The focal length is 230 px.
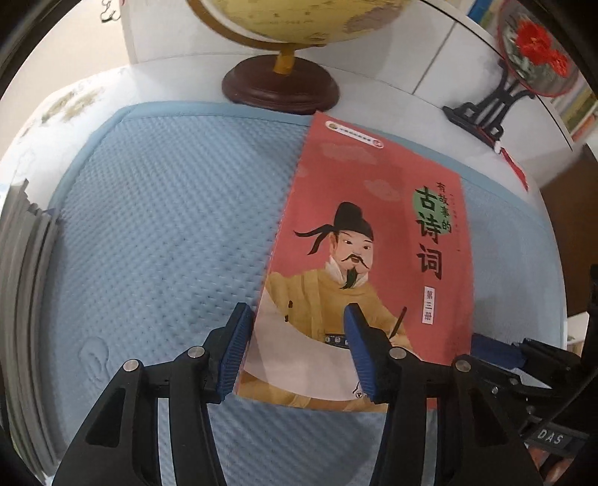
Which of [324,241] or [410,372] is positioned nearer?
[410,372]

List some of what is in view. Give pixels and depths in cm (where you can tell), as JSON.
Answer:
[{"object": "blue textured mat", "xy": [157, 232], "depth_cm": 12.1}, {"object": "black ornament stand", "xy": [486, 108]}, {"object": "yellow globe", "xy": [299, 22]}]

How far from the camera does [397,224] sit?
0.15m

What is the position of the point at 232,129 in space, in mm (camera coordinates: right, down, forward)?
(-51, -95, 160)

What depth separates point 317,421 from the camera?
98 mm

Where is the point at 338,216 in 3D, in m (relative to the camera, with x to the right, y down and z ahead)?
(0.026, -0.021, 0.142)

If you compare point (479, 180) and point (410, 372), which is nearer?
point (410, 372)

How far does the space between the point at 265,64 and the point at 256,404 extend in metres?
0.30

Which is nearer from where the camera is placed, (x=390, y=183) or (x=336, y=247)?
(x=336, y=247)

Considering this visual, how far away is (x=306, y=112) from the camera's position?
0.19m

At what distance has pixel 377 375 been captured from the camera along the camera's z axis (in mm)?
68

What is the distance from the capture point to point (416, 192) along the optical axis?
165mm

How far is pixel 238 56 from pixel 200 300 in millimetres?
329

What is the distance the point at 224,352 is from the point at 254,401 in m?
0.04

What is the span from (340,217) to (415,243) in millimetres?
58

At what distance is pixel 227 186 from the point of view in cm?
14.0

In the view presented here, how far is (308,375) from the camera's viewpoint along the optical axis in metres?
0.10

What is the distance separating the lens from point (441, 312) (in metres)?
0.13
